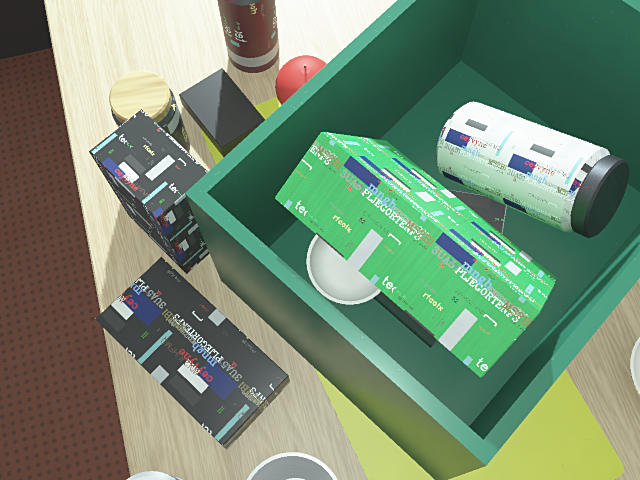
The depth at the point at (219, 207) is 569mm.
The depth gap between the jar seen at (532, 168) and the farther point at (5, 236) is 1192mm.
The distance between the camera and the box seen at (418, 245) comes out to 511mm.
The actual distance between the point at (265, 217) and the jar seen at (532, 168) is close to 257mm.
